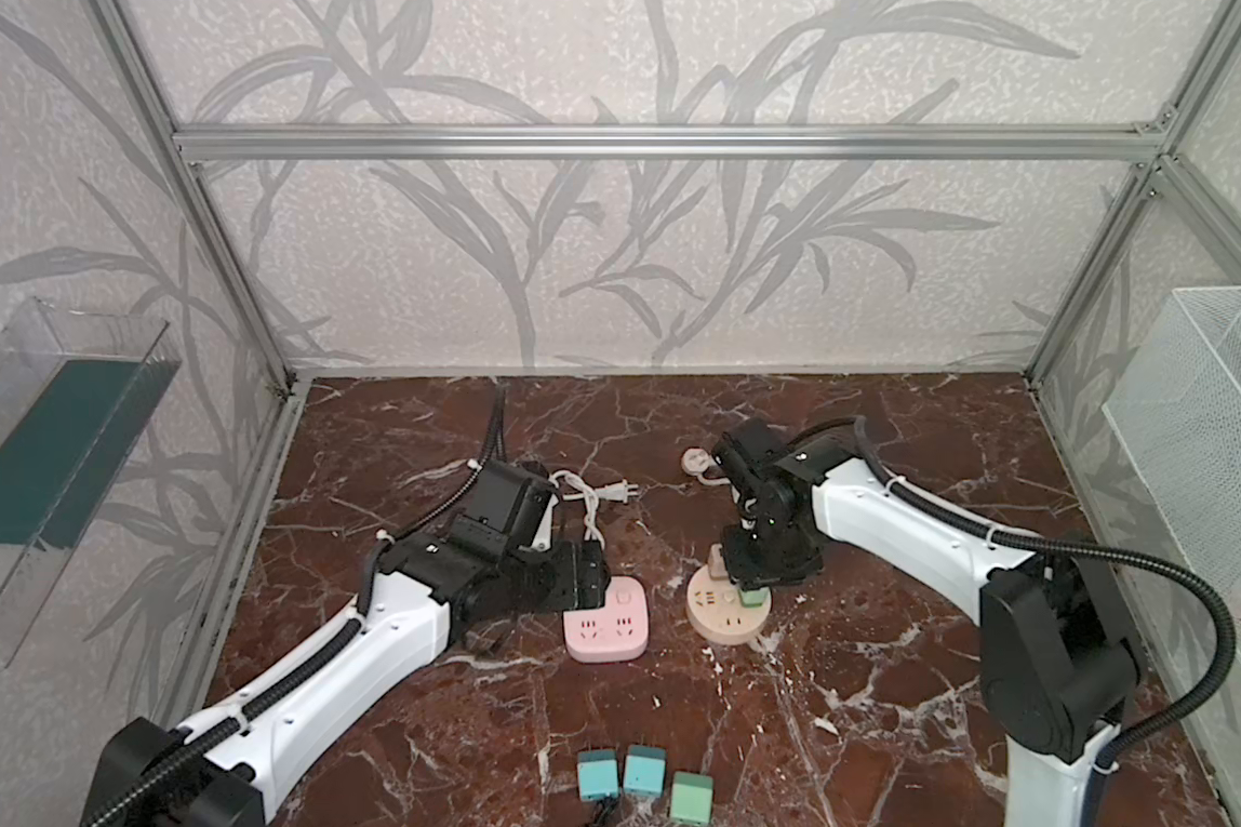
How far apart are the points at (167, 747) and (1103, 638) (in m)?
0.573
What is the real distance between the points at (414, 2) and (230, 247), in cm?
42.5
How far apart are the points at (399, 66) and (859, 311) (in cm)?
72.3
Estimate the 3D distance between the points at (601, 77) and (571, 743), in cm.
76.3
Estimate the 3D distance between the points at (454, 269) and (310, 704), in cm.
78.1
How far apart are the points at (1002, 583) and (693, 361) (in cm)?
79.7
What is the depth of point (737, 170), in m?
1.026
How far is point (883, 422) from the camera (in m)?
1.188
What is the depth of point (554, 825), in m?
0.823
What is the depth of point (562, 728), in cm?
89.1
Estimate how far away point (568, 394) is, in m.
1.222
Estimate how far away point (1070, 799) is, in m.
0.573
